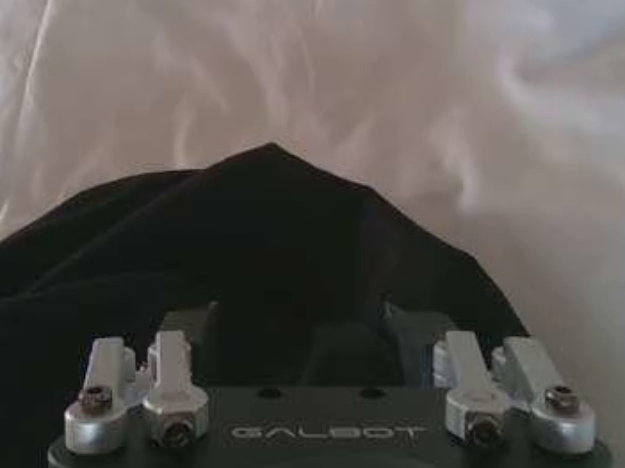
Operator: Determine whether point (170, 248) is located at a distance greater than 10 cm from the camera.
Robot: Yep
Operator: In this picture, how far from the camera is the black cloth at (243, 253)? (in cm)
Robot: 28.3 cm
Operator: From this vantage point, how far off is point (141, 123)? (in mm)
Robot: 366 mm
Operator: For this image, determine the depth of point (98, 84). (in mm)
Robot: 384 mm
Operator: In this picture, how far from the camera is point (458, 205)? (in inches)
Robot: 11.4 in
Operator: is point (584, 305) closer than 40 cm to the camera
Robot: Yep
